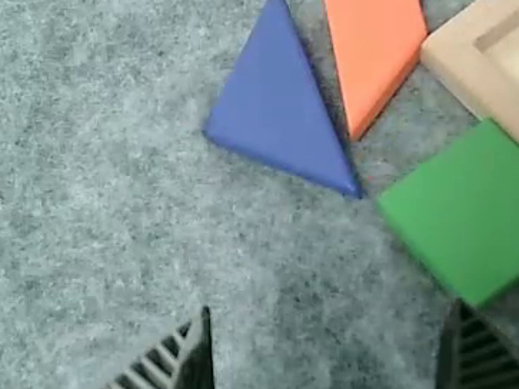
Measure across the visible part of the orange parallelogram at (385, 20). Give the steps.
Physical size ≈ 2.6 cm
Endpoints: (329, 31), (425, 14)
Size in the image = √((425 - 329)² + (31 - 14)²) = 97 px
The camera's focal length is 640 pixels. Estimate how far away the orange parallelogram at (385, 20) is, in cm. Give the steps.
Distance = focal length · physical size / size in the image = 640 · 2.6 / 97 = 17.2 cm
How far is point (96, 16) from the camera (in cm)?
20.7
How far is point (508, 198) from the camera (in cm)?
15.3
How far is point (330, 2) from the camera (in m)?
0.180
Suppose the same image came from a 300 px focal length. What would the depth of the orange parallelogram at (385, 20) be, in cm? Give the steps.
Distance = focal length · physical size / size in the image = 300 · 2.6 / 97 = 8.0 cm
